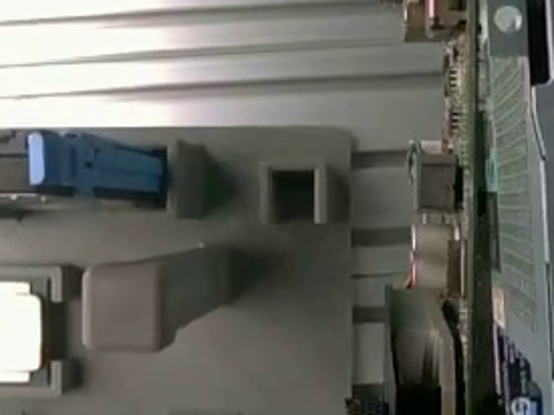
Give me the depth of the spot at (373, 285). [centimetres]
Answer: 41.1cm
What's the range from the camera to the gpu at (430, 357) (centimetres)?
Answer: 13.9cm
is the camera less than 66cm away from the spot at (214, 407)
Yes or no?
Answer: yes
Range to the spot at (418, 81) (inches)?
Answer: 16.0in
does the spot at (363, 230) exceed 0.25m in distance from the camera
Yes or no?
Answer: yes
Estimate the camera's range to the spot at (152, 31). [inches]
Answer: 16.9in
